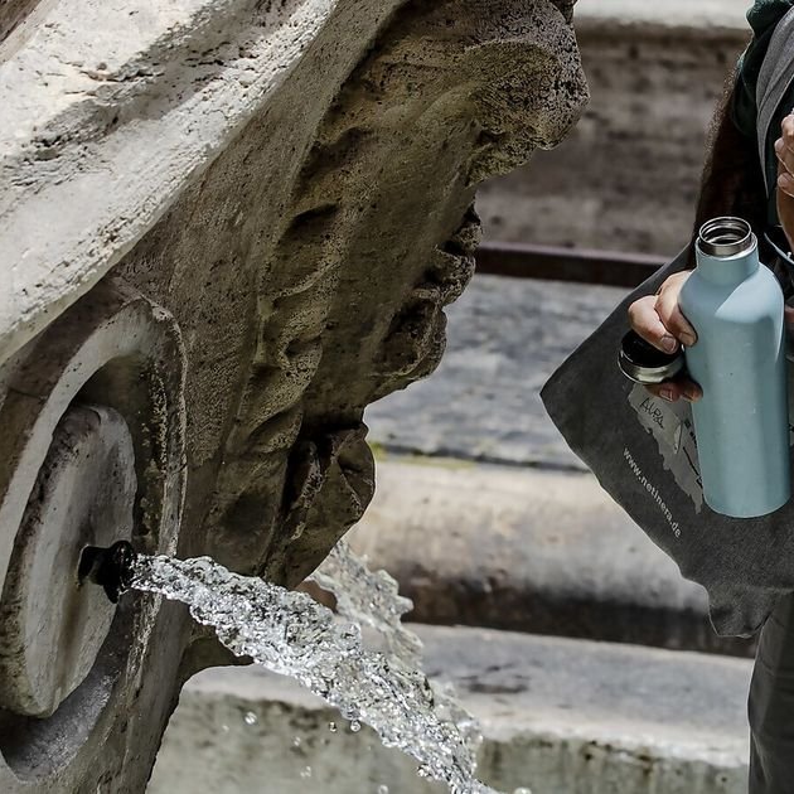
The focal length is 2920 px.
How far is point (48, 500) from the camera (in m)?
2.14
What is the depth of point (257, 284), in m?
2.41
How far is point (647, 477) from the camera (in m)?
2.69
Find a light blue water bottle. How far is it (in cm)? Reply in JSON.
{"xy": [739, 372], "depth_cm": 237.0}
